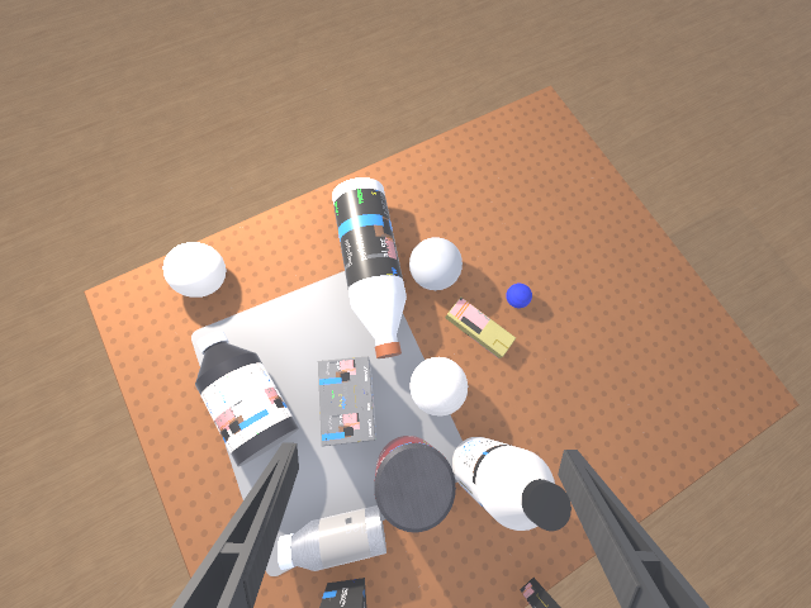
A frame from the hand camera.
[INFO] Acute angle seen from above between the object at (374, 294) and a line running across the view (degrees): 79
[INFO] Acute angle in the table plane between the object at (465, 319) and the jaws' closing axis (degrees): 36
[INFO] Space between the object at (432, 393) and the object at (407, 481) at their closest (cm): 2.9
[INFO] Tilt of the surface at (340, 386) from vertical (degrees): 90
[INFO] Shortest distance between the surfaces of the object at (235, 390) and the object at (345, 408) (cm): 2.9
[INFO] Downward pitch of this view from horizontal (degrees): 74
